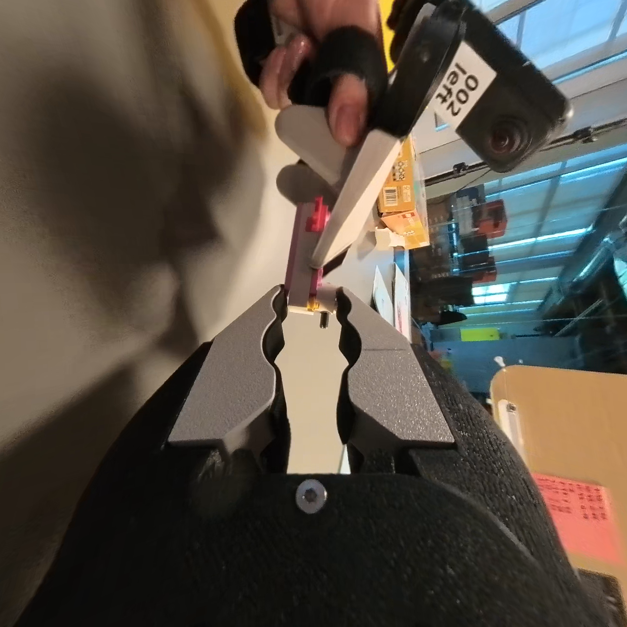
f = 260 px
<question>60 cm: is the tan board near (559, 424) farther than that from the camera?</question>
<answer>No.</answer>
<question>30 cm: is the assembly near (300, 271) farther than that from the camera?</question>
<answer>No.</answer>
<question>800 cm: is the spot at pixel (523, 229) farther than that from the camera?</question>
<answer>No.</answer>
